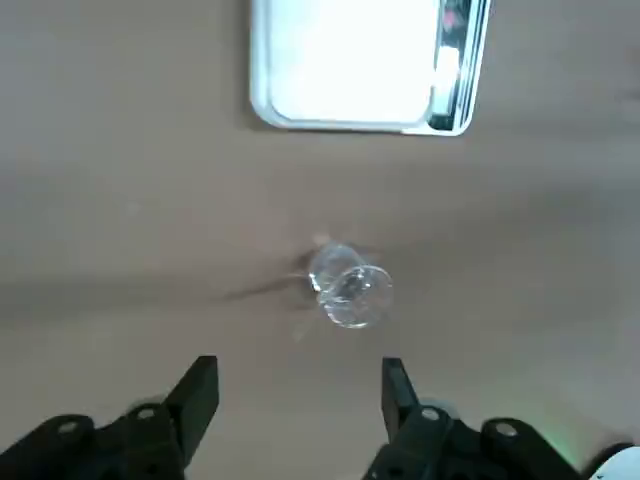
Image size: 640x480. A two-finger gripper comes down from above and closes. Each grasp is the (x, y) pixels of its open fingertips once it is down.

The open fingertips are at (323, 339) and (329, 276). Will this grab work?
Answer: No

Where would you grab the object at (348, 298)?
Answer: [[366, 327], [371, 246]]

